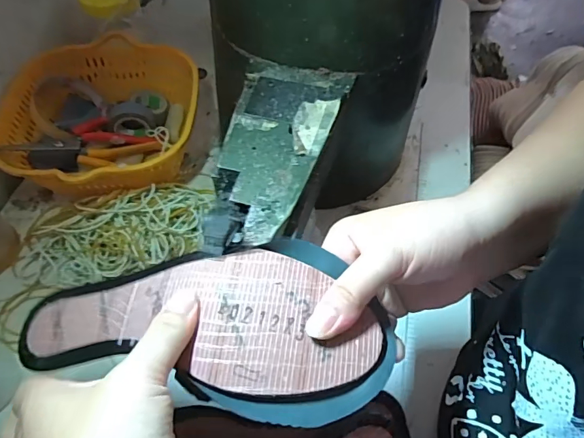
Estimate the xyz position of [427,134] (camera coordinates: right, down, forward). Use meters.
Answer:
(0.180, -0.112, 0.574)

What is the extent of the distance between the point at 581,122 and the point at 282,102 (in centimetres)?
21.6

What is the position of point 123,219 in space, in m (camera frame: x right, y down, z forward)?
(-0.170, 0.000, 0.448)

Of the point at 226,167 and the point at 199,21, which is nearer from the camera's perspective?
the point at 226,167

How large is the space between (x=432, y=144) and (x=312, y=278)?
379 millimetres

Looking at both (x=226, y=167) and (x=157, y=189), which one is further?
(x=157, y=189)

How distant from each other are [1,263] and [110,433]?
374 millimetres

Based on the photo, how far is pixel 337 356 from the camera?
0.23m

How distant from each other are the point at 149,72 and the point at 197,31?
157 mm

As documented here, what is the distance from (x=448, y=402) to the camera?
352mm

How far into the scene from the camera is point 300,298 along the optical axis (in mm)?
245

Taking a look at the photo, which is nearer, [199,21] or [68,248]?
[68,248]

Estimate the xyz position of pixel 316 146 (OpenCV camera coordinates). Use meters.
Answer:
(0.018, -0.052, 0.316)

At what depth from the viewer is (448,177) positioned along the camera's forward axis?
535mm

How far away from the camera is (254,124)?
32.7cm

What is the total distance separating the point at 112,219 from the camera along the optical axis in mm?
446

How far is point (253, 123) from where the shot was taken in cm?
32.8

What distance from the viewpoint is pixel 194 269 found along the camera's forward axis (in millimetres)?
257

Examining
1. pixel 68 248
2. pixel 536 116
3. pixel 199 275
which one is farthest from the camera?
pixel 536 116

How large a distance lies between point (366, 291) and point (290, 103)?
6.73 inches

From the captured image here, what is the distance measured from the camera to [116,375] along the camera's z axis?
0.629 ft

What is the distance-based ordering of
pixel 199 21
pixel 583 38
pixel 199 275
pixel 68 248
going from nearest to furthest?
pixel 199 275 → pixel 68 248 → pixel 199 21 → pixel 583 38

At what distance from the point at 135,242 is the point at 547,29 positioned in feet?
6.53
